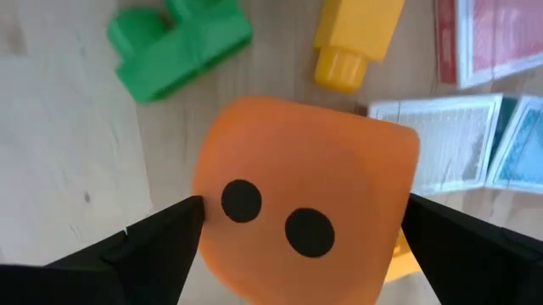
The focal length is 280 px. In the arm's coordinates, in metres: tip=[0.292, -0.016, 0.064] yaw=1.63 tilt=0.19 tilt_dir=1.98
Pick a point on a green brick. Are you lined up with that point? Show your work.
Green brick: at (180, 47)
Going straight down, the gripper lands at: (299, 203)
Gap right in the image: about -0.045 m
Gap up in the image: about 0.061 m
Image right, in the arm's axes = (cos(yaw), sin(yaw)) = (cos(1.63), sin(1.63)) = (-0.059, 0.998)
Image up, in the arm's axes = (-sin(yaw), cos(yaw)) = (-0.998, -0.059)
Move = gap right * image right + gap up * image up = -0.045 * (-0.059, 0.998) + 0.061 * (-0.998, -0.059) = (-0.058, -0.049) m
Goal = tip + move = (0.292, -0.016) + (-0.058, -0.049) = (0.234, -0.065) m
Length of the move = sqrt((-0.058)^2 + (-0.049)^2) = 0.076 m
Lined up (within 0.02 m)? 0.076 >= 0.02, so no
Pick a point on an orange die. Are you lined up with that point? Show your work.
Orange die: at (310, 199)
Going straight down, the gripper lands at: (299, 203)
Gap right in the image: about -0.001 m
Gap up in the image: about 0.009 m
Image right, in the arm's axes = (cos(yaw), sin(yaw)) = (cos(1.63), sin(1.63)) = (-0.059, 0.998)
Image up, in the arm's axes = (-sin(yaw), cos(yaw)) = (-0.998, -0.059)
Move = gap right * image right + gap up * image up = -0.001 * (-0.059, 0.998) + 0.009 * (-0.998, -0.059) = (-0.009, -0.002) m
Goal = tip + move = (0.292, -0.016) + (-0.009, -0.002) = (0.283, -0.018) m
Length of the move = sqrt((-0.009)^2 + (-0.002)^2) = 0.009 m
Lined up (within 0.02 m)? 0.009 < 0.02, so yes
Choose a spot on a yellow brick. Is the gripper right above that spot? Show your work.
Yellow brick: at (356, 38)
Going straight down, the gripper lands at: (299, 203)
Gap right in the image: about 0.036 m
Gap up in the image: about 0.066 m
Image right, in the arm's axes = (cos(yaw), sin(yaw)) = (cos(1.63), sin(1.63)) = (-0.059, 0.998)
Image up, in the arm's axes = (-sin(yaw), cos(yaw)) = (-0.998, -0.059)
Move = gap right * image right + gap up * image up = 0.036 * (-0.059, 0.998) + 0.066 * (-0.998, -0.059) = (-0.068, 0.032) m
Goal = tip + move = (0.292, -0.016) + (-0.068, 0.032) = (0.224, 0.016) m
Length of the move = sqrt((-0.068)^2 + 0.032^2) = 0.075 m
Lined up (within 0.02 m)? 0.075 >= 0.02, so no
